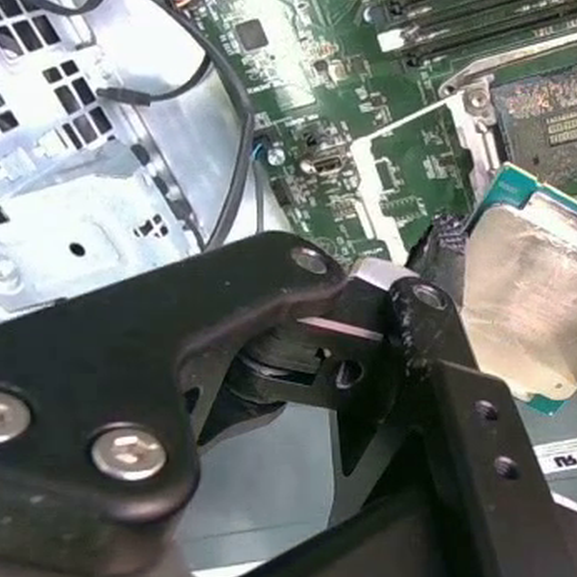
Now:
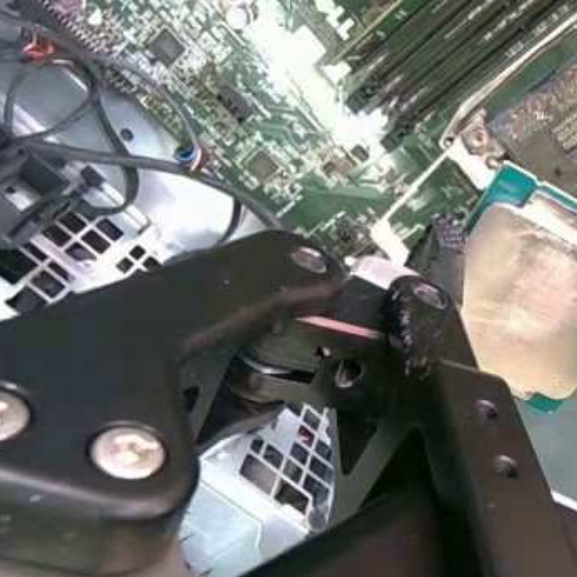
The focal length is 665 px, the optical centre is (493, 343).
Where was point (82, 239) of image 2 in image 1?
[11, 25]
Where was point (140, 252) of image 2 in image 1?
[73, 69]
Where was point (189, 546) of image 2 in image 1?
hidden
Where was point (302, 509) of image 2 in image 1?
hidden
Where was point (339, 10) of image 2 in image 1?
out of view
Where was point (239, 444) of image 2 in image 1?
hidden
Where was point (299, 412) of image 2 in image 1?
hidden
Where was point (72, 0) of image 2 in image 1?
out of view
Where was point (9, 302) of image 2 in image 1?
out of view
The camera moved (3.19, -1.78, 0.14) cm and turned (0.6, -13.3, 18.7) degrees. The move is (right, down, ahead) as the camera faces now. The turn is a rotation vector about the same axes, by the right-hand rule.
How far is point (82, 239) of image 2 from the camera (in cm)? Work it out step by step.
In image 1: (11, 25)
Lens distortion: too large to triangulate
Depth ≈ 30.2 cm
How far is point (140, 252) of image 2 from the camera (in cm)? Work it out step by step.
In image 1: (73, 69)
Lens distortion: too large to triangulate
Depth ≈ 32.8 cm
